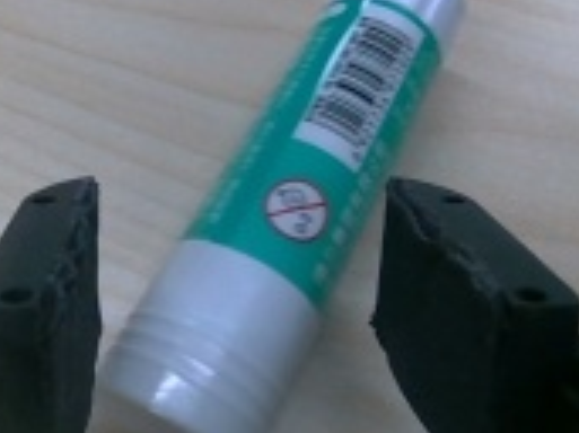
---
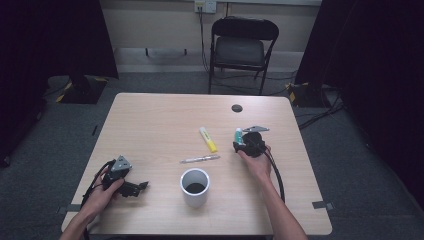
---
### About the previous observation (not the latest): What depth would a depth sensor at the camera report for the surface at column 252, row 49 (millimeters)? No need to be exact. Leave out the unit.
158

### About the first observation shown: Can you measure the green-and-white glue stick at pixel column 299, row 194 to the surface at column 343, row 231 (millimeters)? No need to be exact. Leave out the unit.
9

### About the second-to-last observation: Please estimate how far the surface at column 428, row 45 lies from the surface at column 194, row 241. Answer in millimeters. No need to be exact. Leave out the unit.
58

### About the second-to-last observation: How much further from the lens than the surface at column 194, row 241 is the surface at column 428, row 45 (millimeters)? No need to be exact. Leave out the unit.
25

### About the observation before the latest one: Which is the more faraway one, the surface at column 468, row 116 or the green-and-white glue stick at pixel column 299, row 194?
surface at column 468, row 116

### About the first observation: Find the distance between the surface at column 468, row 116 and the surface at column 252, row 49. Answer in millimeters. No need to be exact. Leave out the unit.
47

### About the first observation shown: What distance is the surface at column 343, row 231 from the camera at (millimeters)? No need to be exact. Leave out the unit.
118

